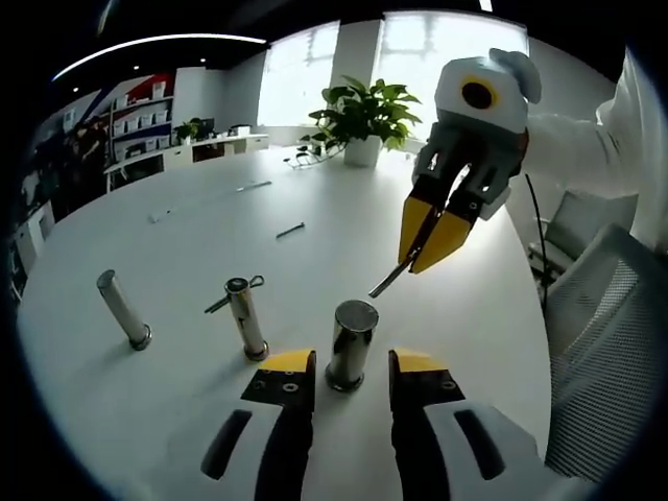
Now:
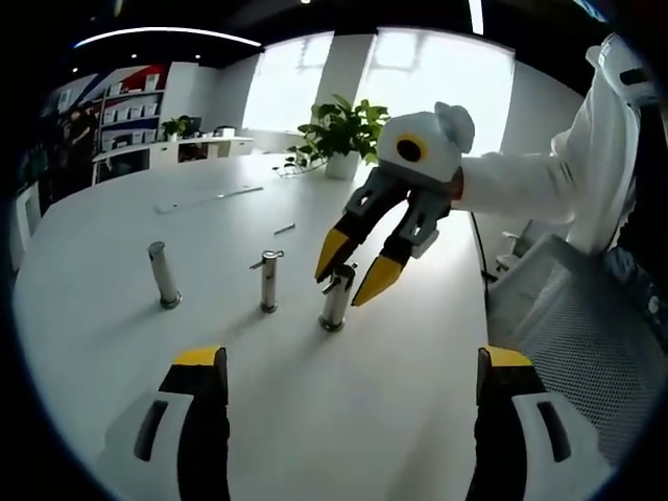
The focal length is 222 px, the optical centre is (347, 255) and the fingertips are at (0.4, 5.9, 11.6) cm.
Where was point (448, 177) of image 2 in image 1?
[521, 128]
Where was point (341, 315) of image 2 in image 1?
[359, 369]
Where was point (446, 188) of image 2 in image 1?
[515, 142]
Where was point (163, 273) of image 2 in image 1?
[122, 310]
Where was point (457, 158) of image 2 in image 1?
[525, 109]
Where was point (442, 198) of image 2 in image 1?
[511, 154]
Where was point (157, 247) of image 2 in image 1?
[105, 280]
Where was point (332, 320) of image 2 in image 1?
[346, 377]
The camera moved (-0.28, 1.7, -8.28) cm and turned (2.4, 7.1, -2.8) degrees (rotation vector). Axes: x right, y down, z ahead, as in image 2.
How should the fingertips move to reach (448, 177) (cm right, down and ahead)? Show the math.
Same point in image 1: (521, 128)
Lens distortion: too large to triangulate
Depth by eye ≈ 17.2 cm
Right of the camera ≈ 8.8 cm
Down from the camera ≈ -6.8 cm
Offset = (right, down, depth) - fingertips = (8.8, -6.8, 17.2) - (0.4, 5.9, 11.6) = (8.4, -12.7, 5.6) cm
Is that point where the fingertips would close? no
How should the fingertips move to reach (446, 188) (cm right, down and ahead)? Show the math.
Same point in image 1: (515, 142)
Lens distortion: too large to triangulate
Depth by eye ≈ 18.8 cm
Right of the camera ≈ 9.2 cm
Down from the camera ≈ -6.3 cm
Offset = (right, down, depth) - fingertips = (9.2, -6.3, 18.8) - (0.4, 5.9, 11.6) = (8.8, -12.2, 7.2) cm
Is that point where the fingertips would close? no
